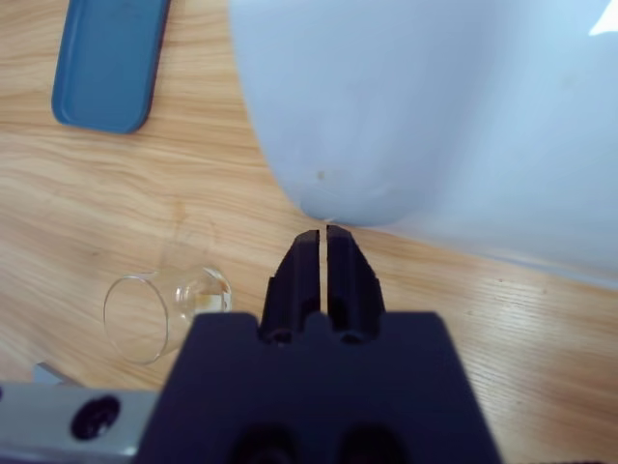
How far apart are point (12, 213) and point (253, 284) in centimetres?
42.8

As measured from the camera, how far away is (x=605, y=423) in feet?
0.644

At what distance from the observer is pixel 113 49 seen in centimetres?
33.5

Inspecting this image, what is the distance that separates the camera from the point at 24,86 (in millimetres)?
400

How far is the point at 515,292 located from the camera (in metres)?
0.214

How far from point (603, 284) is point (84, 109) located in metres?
0.554

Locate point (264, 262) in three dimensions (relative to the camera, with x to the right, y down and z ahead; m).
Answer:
(-0.052, 0.017, 0.282)

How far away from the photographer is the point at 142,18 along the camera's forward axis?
318mm

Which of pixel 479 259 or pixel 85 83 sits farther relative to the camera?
pixel 85 83

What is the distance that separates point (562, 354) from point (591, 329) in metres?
0.026

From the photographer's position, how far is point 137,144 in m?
0.329

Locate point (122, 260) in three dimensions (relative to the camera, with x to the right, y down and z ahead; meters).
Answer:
(-0.235, 0.018, 0.345)

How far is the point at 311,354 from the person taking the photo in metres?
0.051

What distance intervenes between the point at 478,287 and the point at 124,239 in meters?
0.378

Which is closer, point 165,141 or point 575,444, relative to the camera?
point 575,444

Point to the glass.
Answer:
(164, 304)

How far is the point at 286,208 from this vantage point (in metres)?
0.272

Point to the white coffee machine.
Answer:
[435, 116]

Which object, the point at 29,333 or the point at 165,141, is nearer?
the point at 165,141
